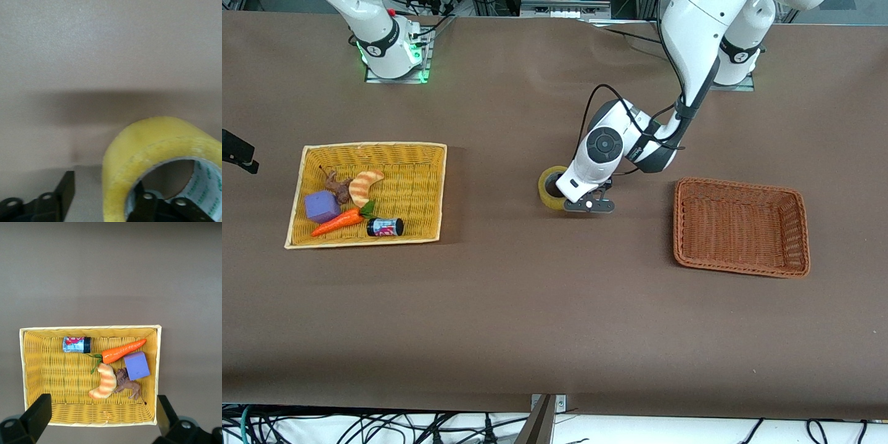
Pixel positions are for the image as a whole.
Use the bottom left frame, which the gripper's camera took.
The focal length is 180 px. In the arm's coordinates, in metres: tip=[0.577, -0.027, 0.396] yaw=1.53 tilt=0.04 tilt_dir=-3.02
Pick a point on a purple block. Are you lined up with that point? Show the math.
Purple block: at (136, 366)
Spot straight below the gripper: (113, 342)
Offset right in the image ≈ 0.064 m
Offset up in the image ≈ -0.059 m
Image right, in the arm's axes = (cos(yaw), sin(yaw)) = (cos(1.53), sin(1.53)) = (0.041, 0.999)
Image up, in the arm's axes = (-sin(yaw), cos(yaw)) = (-0.999, 0.041)
Move = offset right × image right + offset up × image up = 0.064 × (0.041, 0.999) + (-0.059) × (-0.999, 0.041) = (0.062, 0.062) m
Target = tip + move = (0.577, -0.027) + (0.062, 0.062) = (0.639, 0.035) m
Distance to move = √(0.062² + 0.062²) = 0.088 m
Lined up (within 0.02 m)? 0.088 ≥ 0.02, so no
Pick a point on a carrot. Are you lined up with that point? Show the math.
Carrot: at (123, 351)
Spot straight below the gripper: (113, 342)
Offset right in the image ≈ 0.030 m
Offset up in the image ≈ -0.022 m
Image right, in the arm's axes = (cos(yaw), sin(yaw)) = (cos(1.53), sin(1.53)) = (0.041, 0.999)
Image up, in the arm's axes = (-sin(yaw), cos(yaw)) = (-0.999, 0.041)
Move = offset right × image right + offset up × image up = 0.030 × (0.041, 0.999) + (-0.022) × (-0.999, 0.041) = (0.023, 0.029) m
Target = tip + move = (0.577, -0.027) + (0.023, 0.029) = (0.600, 0.002) m
Distance to move = √(0.023² + 0.029²) = 0.037 m
Lined up (within 0.02 m)? 0.037 ≥ 0.02, so no
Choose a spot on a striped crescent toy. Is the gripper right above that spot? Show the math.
Striped crescent toy: at (103, 383)
Spot straight below the gripper: (113, 342)
Offset right in the image ≈ -0.030 m
Offset up in the image ≈ -0.117 m
Image right, in the arm's axes = (cos(yaw), sin(yaw)) = (cos(1.53), sin(1.53)) = (0.041, 0.999)
Image up, in the arm's axes = (-sin(yaw), cos(yaw)) = (-0.999, 0.041)
Move = offset right × image right + offset up × image up = -0.030 × (0.041, 0.999) + (-0.117) × (-0.999, 0.041) = (0.116, -0.035) m
Target = tip + move = (0.577, -0.027) + (0.116, -0.035) = (0.693, -0.062) m
Distance to move = √(0.116² + (-0.035)²) = 0.121 m
Lined up (within 0.02 m)? 0.121 ≥ 0.02, so no
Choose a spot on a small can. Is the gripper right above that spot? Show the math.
Small can: at (76, 345)
Spot straight below the gripper: (113, 342)
Offset right in the image ≈ -0.106 m
Offset up in the image ≈ 0.002 m
Image right, in the arm's axes = (cos(yaw), sin(yaw)) = (cos(1.53), sin(1.53)) = (0.041, 0.999)
Image up, in the arm's axes = (-sin(yaw), cos(yaw)) = (-0.999, 0.041)
Move = offset right × image right + offset up × image up = -0.106 × (0.041, 0.999) + 0.002 × (-0.999, 0.041) = (-0.006, -0.106) m
Target = tip + move = (0.577, -0.027) + (-0.006, -0.106) = (0.571, -0.133) m
Distance to move = √((-0.006)² + (-0.106)²) = 0.106 m
Lined up (within 0.02 m)? 0.106 ≥ 0.02, so no
